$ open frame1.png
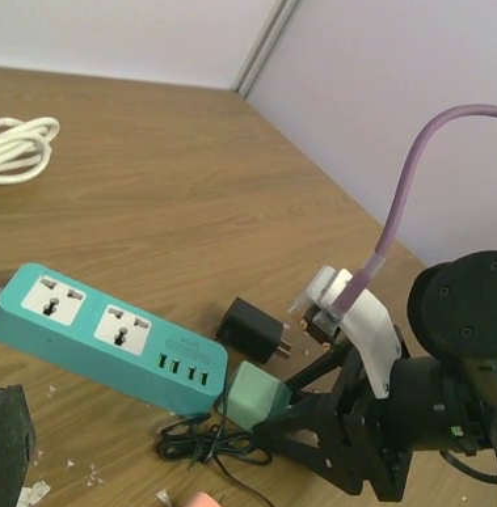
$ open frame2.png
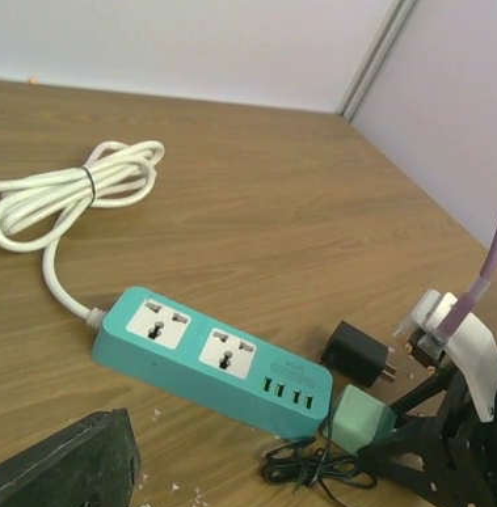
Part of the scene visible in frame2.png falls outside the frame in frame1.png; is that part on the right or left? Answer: left
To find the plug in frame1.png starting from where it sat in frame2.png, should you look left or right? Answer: left
